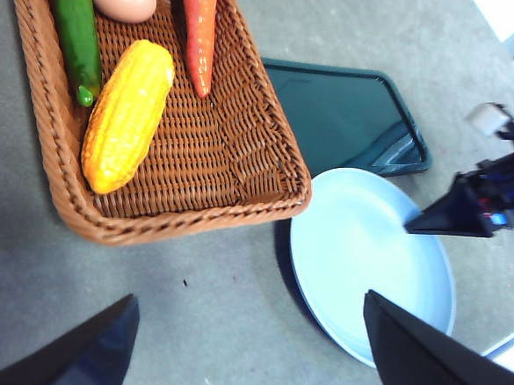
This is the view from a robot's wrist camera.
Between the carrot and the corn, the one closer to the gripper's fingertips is the corn.
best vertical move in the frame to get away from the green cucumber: down
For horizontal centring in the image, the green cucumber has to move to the right.
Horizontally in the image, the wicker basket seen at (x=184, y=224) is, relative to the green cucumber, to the right.
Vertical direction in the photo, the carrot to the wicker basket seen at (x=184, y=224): down.
